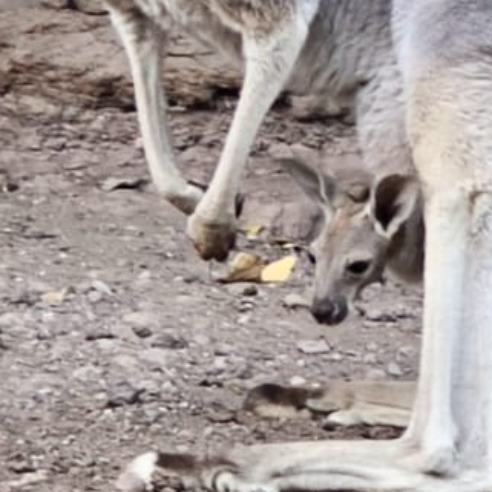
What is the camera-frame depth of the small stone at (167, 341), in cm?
494.1
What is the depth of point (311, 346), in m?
5.02
